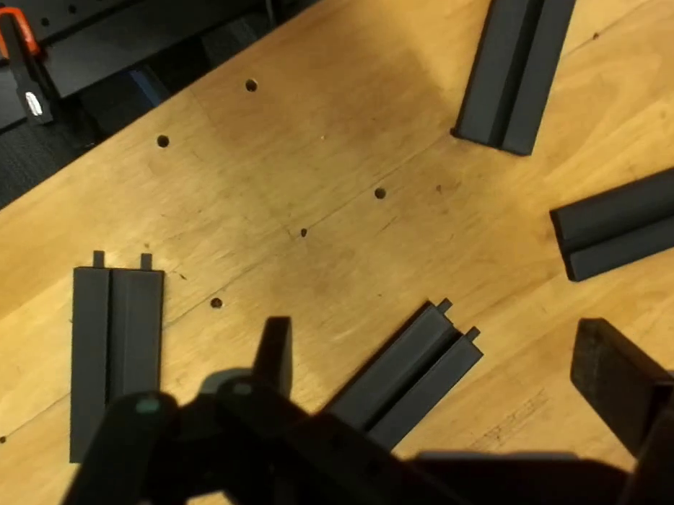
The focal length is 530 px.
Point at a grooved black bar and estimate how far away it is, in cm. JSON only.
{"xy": [90, 278], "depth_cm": 40.0}
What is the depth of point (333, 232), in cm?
42.9
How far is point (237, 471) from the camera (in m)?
0.116
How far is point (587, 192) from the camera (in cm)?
44.8
